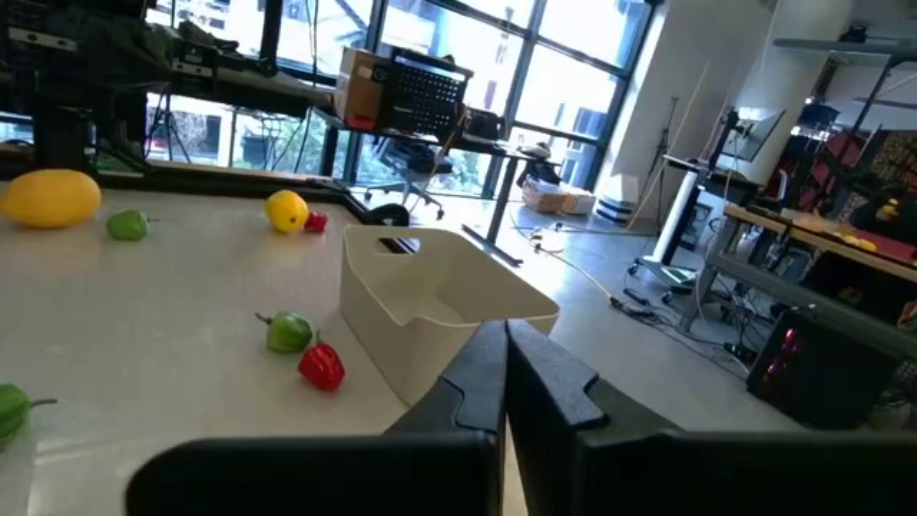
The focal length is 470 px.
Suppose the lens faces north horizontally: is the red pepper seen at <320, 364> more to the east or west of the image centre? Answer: west
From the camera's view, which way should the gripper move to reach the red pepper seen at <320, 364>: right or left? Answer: left
